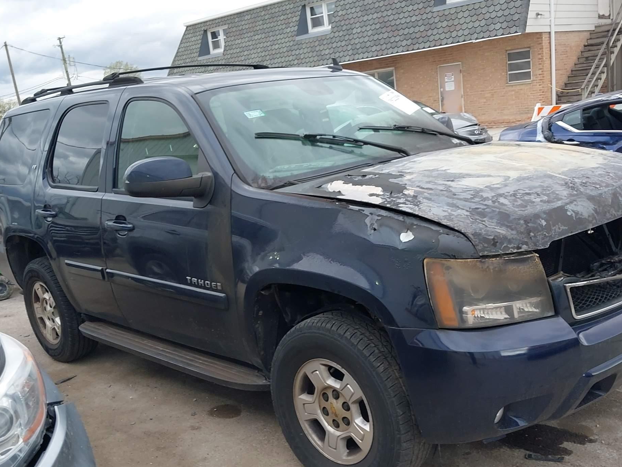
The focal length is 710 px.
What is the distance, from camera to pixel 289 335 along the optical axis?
3170 mm

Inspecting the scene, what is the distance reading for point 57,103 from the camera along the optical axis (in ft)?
16.5

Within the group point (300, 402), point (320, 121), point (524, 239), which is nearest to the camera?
point (524, 239)

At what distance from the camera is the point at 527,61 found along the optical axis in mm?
22644

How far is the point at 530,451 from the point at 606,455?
0.34m

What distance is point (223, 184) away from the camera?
136 inches

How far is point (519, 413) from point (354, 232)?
0.95 metres

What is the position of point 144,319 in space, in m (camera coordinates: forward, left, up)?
(4.22, 0.97, -0.51)

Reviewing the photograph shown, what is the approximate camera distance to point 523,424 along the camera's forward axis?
8.84 feet

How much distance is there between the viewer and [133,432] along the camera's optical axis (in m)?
4.14

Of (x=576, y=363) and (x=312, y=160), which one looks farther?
(x=312, y=160)

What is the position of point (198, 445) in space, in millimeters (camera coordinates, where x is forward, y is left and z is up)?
(3840, 610, -1149)

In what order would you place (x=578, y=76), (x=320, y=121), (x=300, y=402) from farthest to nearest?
(x=578, y=76) > (x=320, y=121) > (x=300, y=402)

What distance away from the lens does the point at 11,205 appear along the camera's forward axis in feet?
17.4

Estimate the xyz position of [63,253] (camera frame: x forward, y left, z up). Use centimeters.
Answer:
(475, 161, -13)

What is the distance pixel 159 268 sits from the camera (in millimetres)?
3887

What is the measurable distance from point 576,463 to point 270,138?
2154mm

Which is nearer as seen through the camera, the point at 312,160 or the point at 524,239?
the point at 524,239

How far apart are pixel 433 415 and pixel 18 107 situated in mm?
4296

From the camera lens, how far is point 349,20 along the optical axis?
1033 inches

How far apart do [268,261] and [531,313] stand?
1169 mm

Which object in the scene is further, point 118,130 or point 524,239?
point 118,130

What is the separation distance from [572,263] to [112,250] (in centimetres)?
259
